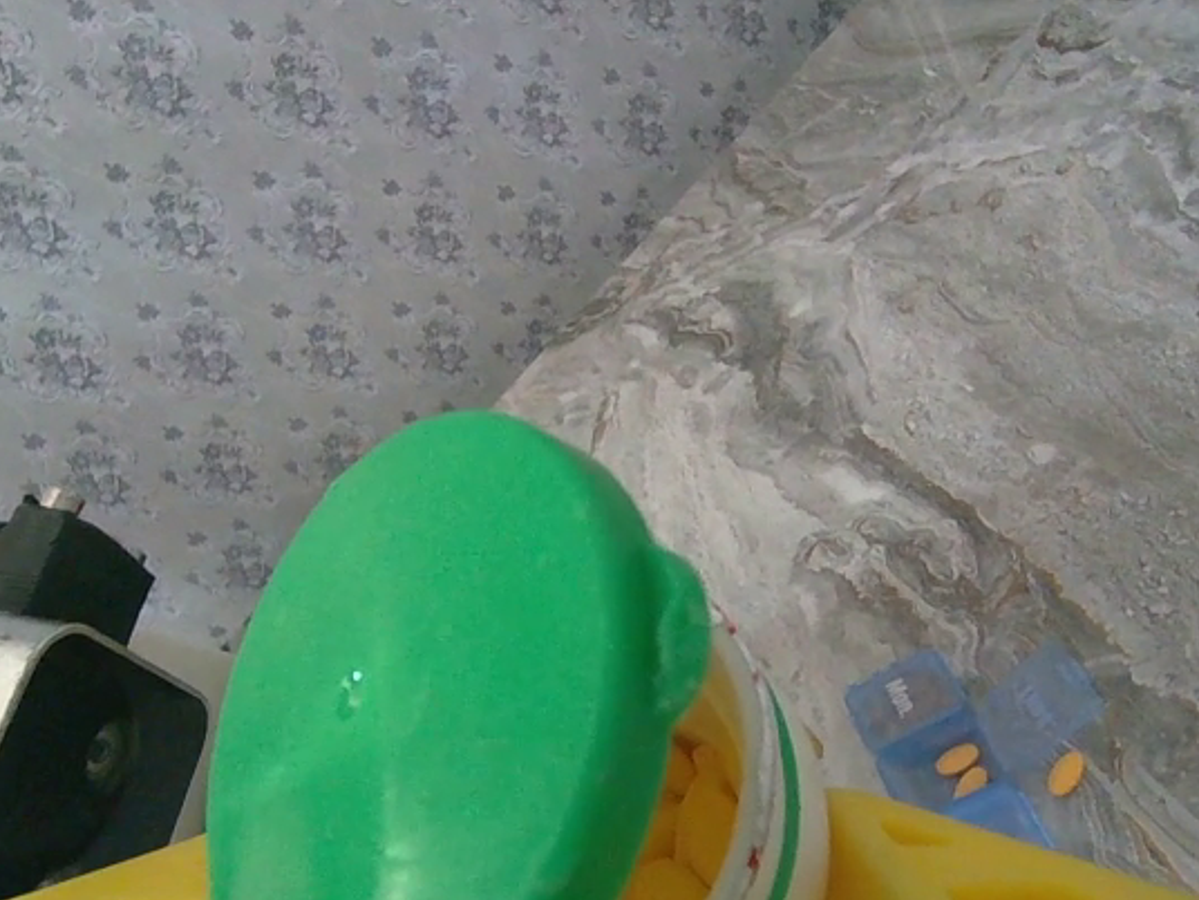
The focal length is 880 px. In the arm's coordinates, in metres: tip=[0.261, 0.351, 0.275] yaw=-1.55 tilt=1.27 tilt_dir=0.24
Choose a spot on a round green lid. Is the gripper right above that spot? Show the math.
Round green lid: at (473, 661)
Where the gripper would land: (572, 842)
Gap right in the picture ≈ 0.018 m, after correcting for the viewing angle (in raw pixels, the point is left of the landing spot)
Gap up in the picture ≈ -0.004 m
Picture right, in the arm's axes = (cos(yaw), sin(yaw)) = (cos(-1.55), sin(-1.55)) = (0.021, -1.000)
Picture up, in the arm's axes = (-sin(yaw), cos(yaw)) = (1.000, 0.021)
Move = gap right × picture right + gap up × picture up = 0.018 × (0.021, -1.000) + (-0.004) × (1.000, 0.021) = (-0.004, -0.018) m
Target = tip + move = (0.261, 0.351) + (-0.004, -0.018) = (0.257, 0.333) m
Length of the move = √((-0.004)² + (-0.018)²) = 0.018 m
Lined up (within 0.02 m)? 0.018 < 0.02, so yes
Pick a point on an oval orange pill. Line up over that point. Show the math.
Oval orange pill: at (1063, 777)
Where the gripper would land: (572, 842)
Gap right in the picture ≈ 0.028 m
Gap up in the picture ≈ 0.097 m
Picture right, in the arm's axes = (cos(yaw), sin(yaw)) = (cos(-1.55), sin(-1.55)) = (0.021, -1.000)
Picture up, in the arm's axes = (-sin(yaw), cos(yaw)) = (1.000, 0.021)
Move = gap right × picture right + gap up × picture up = 0.028 × (0.021, -1.000) + 0.097 × (1.000, 0.021) = (0.098, -0.026) m
Target = tip + move = (0.261, 0.351) + (0.098, -0.026) = (0.359, 0.325) m
Length of the move = √(0.098² + (-0.026)²) = 0.101 m
Already lined up (within 0.02 m)? 0.101 ≥ 0.02, so no
